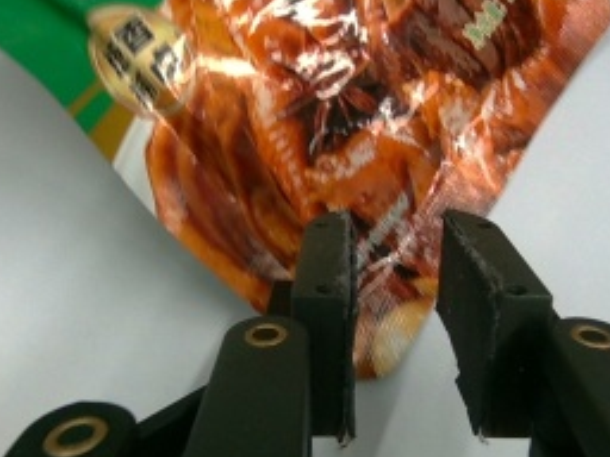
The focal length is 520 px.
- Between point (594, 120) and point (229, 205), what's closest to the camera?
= point (229, 205)
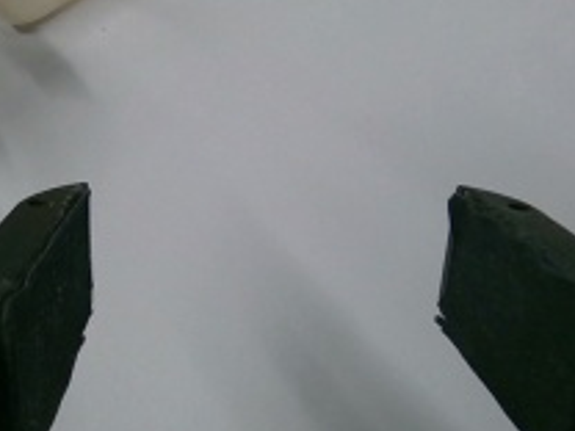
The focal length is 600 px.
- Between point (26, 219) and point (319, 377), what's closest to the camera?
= point (26, 219)
